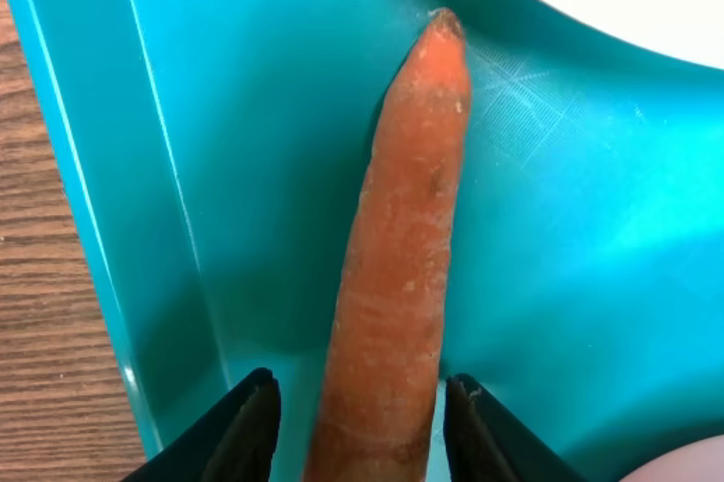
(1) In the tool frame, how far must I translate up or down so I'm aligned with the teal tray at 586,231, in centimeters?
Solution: Move the gripper 3.0 cm up.
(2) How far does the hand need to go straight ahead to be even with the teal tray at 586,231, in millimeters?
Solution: Around 15 mm to go.
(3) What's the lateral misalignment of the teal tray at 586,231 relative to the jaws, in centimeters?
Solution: Just about 4.8 cm right.
